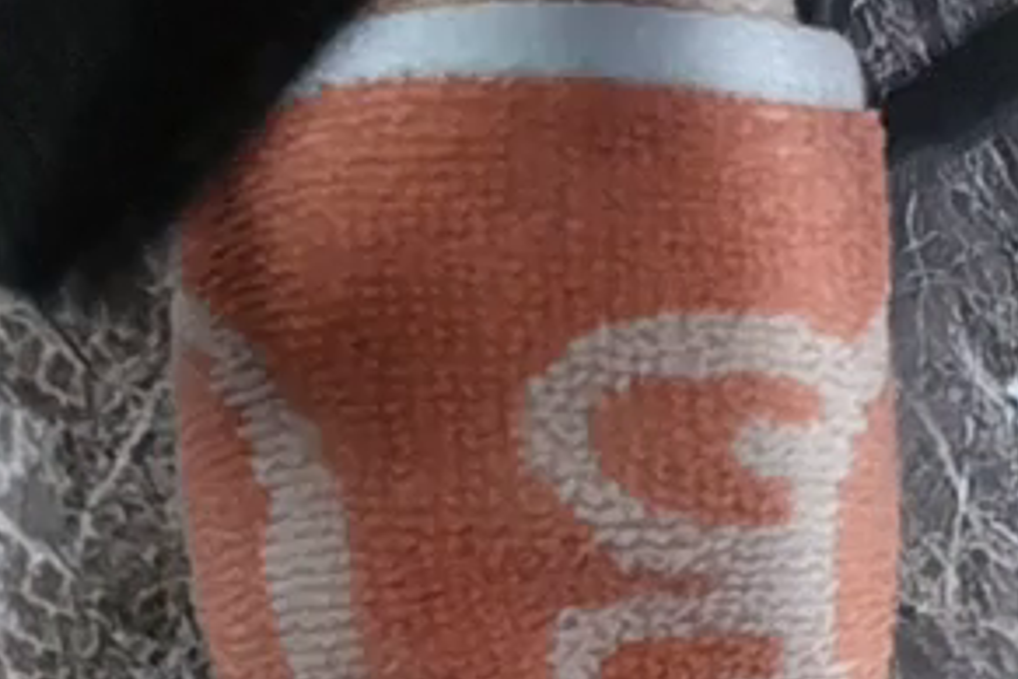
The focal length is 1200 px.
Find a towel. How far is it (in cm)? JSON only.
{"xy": [533, 376], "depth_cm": 7.5}
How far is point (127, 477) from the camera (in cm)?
11.2
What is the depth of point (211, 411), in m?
0.080
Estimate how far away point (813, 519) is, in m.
0.077
